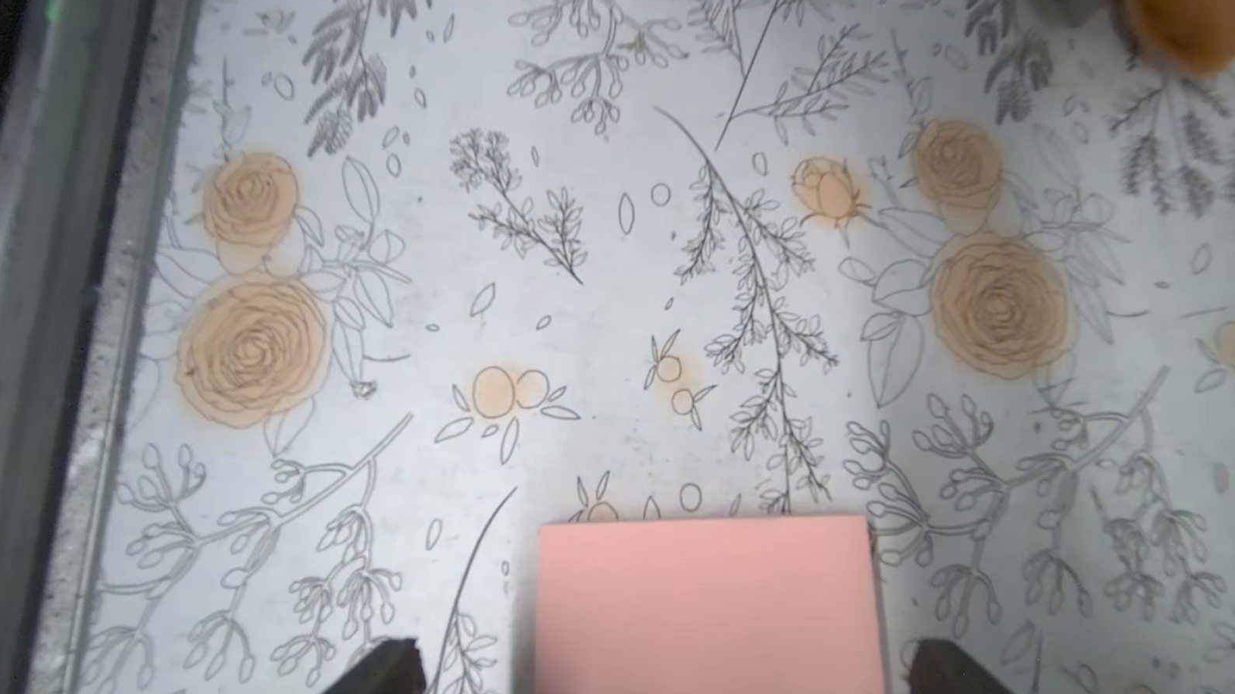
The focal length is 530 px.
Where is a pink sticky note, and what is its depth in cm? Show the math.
Position in the image: (707, 664)
Edge pixels: (535, 677), (883, 677)
Apparent size = 883 − 535 = 348 px
Physical size ≈ 7.8 cm
Distance from the camera = focal length × physical size ÷ apparent size = 530 × 7.8 ÷ 348 = 11.9 cm
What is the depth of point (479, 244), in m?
0.15
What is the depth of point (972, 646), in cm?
12.8
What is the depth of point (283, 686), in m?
0.12
